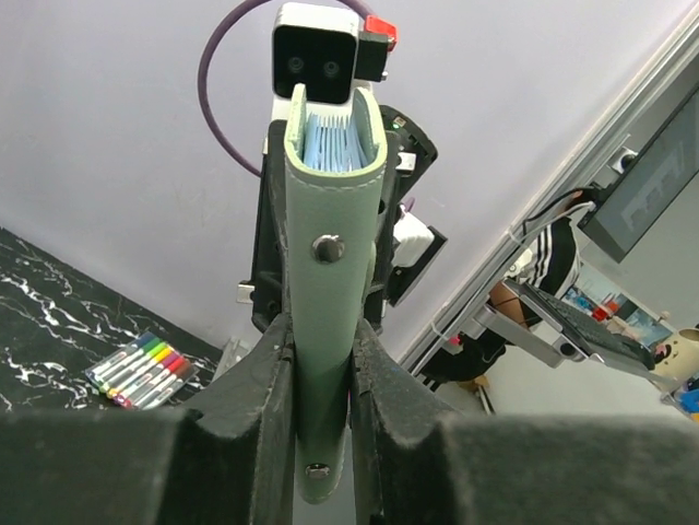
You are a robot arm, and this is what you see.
What distance separates the card holder near (x=330, y=218) from the camera? Report lengths in cm.
8 cm.
How far does the card holder near (x=330, y=218) sit from point (x=457, y=226)? Report lengths in cm.
74 cm.
Is point (x=564, y=243) nearer than 200 cm to the camera or not?
Yes.
What's the depth to point (x=639, y=382)? Report lengths in cm.
265 cm.
Work out how far point (x=320, y=79) is from the camera's viewpoint. Report lengths in cm.
25 cm.
I want to know how far point (x=351, y=179) is from the camera. Report lengths in cm.
8 cm.
Give me the range from the camera to point (x=696, y=359). Report lengths in cm.
252 cm.
